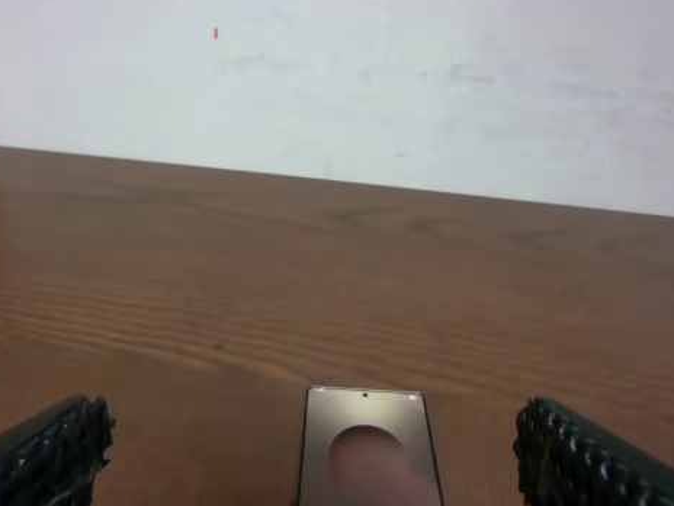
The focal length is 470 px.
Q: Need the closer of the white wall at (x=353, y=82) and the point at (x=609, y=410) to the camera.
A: The point at (x=609, y=410)
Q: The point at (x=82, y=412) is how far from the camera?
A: 87 mm
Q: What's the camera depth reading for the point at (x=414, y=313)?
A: 397 mm
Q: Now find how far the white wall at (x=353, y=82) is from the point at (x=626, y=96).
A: 309 mm
